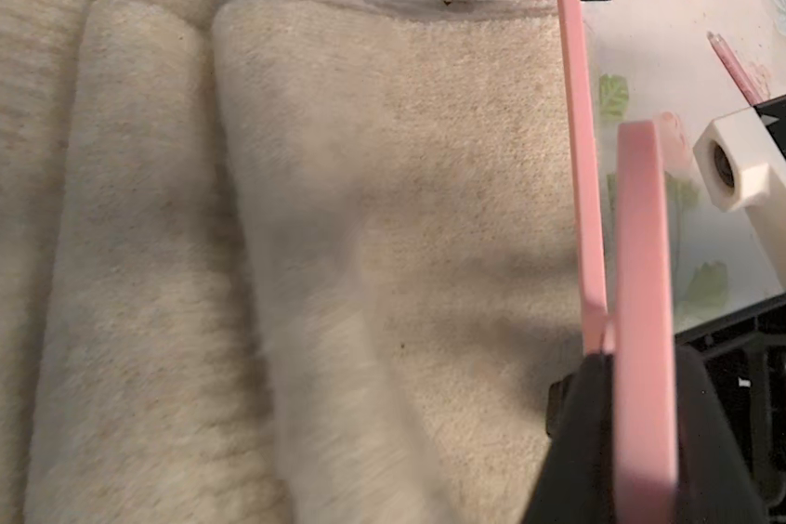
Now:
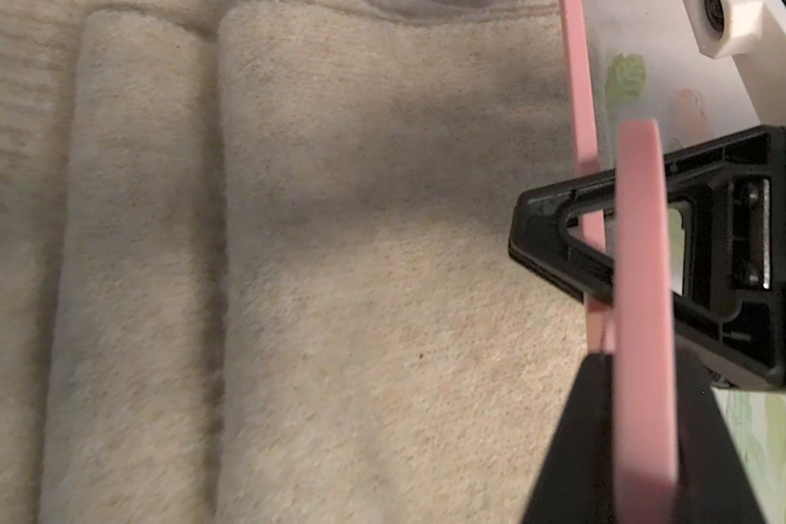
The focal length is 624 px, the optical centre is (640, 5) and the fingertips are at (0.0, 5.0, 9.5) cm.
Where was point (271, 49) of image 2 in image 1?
[270, 38]
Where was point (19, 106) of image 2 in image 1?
[20, 87]
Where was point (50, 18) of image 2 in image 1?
[55, 1]
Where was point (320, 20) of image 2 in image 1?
[314, 14]
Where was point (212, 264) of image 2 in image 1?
[212, 253]
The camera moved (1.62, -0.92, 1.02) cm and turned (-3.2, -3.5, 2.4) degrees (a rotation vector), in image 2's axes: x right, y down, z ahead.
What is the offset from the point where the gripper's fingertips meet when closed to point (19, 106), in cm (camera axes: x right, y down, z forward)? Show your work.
In image 1: (20, 87)
Lens distortion: small
Without the rotation = (20, 87) rotated by (3.2, 3.5, -2.4) degrees = (98, 72)
Disparity in x = 98 − 19 = 79 px
Pixels from centre = 98 − 640 = -542 px
Depth = (focal length × move right − pixels from centre × move ahead) / disparity = (624 × 1.62 − (-542) × 1.02) / 79 = (1010.88 − (-552.84)) / 79 = 1563.72 / 79 = 19.8 cm
Right of the camera ≈ -19.7 cm
Down from the camera ≈ 2.9 cm
From the fingertips = (right, down, depth) − fingertips = (-19.7, 2.9, 19.8) − (0.0, 5.0, 9.5) = (-19.7, -2.1, 10.3) cm
If I closed now, would that point be between the fingertips? no
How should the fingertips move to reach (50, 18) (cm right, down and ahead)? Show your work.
In image 1: (55, 1)
Lens distortion: small
Without the rotation = (55, 1) rotated by (3.2, 3.5, -2.4) degrees = (122, -10)
Disparity in x = 122 − 50 = 72 px
Pixels from centre = 122 − 640 = -518 px
Depth = (focal length × move right − pixels from centre × move ahead) / disparity = (624 × 1.62 − (-518) × 1.02) / 72 = (1010.88 − (-528.36)) / 72 = 1539.24 / 72 = 21.4 cm
Right of the camera = (x − centre x) × depth / focal length = (50 − 640) × 21.4 / 624 = -20.2 cm
Down from the camera = (y − centre y) × depth / focal length = (18 − 5) × 21.4 / 624 = 0.4 cm
From the fingertips = (right, down, depth) − fingertips = (-20.2, 0.4, 21.4) − (0.0, 5.0, 9.5) = (-20.2, -4.6, 11.9) cm
If I closed now, would that point be between the fingertips? no
